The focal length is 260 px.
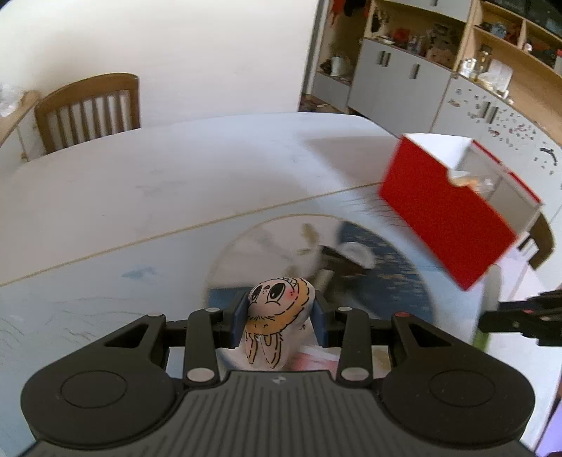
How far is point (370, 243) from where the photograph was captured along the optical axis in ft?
1.008

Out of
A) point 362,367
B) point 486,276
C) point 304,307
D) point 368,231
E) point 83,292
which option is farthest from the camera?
point 368,231

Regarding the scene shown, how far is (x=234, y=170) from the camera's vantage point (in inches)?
14.57

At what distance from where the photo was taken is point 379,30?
1854 mm

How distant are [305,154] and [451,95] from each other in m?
1.850

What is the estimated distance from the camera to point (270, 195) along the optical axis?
341mm

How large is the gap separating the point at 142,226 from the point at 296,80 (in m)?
1.235

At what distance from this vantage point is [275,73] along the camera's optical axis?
3.652ft

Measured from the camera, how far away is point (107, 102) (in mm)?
770

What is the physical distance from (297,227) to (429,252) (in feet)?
0.602

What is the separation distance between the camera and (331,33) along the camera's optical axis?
2300mm

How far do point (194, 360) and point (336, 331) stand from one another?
0.179 ft

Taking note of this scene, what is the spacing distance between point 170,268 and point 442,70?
2.207m

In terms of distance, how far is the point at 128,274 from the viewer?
0.755ft

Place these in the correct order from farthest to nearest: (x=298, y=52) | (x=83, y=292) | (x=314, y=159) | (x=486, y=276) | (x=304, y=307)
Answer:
(x=298, y=52) → (x=314, y=159) → (x=83, y=292) → (x=486, y=276) → (x=304, y=307)

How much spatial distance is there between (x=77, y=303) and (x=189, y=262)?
0.420ft

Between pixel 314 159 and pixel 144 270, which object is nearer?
pixel 144 270

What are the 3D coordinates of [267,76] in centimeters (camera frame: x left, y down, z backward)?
(5.3, -75.9, -110.5)

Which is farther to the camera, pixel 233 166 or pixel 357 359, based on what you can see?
pixel 233 166

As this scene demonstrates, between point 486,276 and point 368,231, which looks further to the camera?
point 368,231

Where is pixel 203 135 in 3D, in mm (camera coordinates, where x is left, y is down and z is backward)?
(132, -175, -432)

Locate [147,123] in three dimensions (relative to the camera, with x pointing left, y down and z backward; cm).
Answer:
(57.0, -48.1, -97.1)

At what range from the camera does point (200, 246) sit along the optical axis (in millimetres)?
268
